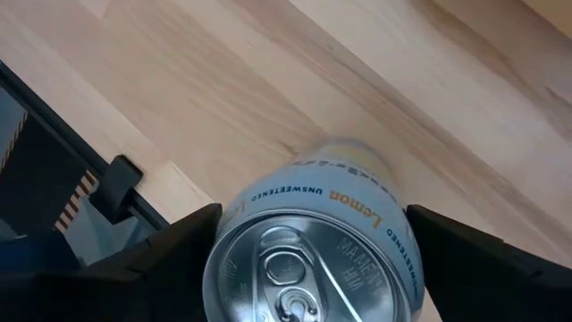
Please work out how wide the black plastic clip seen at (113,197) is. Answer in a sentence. The real-world width of the black plastic clip seen at (113,197) is close to 2.5 cm.
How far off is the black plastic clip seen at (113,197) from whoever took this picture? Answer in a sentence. The range from the camera to the black plastic clip seen at (113,197) is 21.0 cm.
